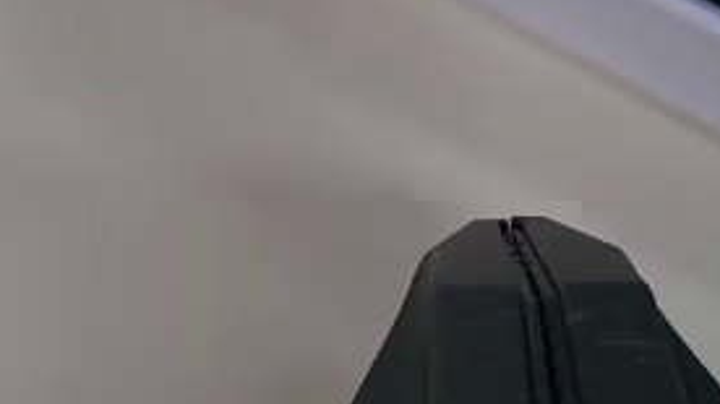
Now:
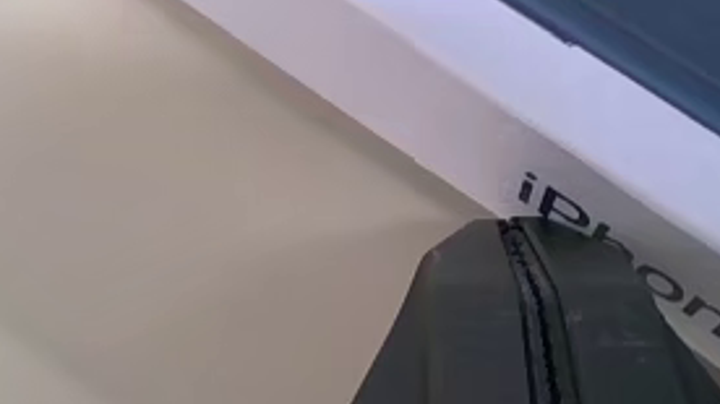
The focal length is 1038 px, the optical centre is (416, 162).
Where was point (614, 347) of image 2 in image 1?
on the gripper
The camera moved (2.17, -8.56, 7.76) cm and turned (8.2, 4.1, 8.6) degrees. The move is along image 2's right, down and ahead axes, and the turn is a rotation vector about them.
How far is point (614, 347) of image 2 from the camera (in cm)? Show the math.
Match in image 1: it moves with the camera, so can't triangulate
Depth ≈ 7.0 cm
